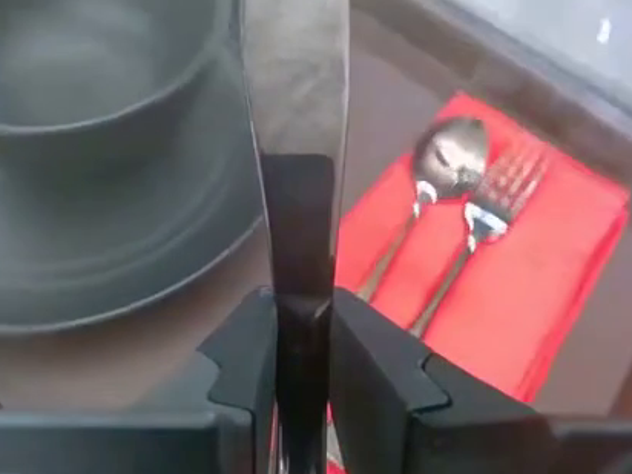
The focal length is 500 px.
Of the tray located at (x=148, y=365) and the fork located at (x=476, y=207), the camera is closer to the tray.
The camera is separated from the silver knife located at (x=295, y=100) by 7.8 cm.
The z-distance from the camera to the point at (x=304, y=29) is 7.4 cm.
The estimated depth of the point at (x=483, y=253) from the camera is 27.5 cm.
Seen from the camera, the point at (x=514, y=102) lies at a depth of 33.9 cm.
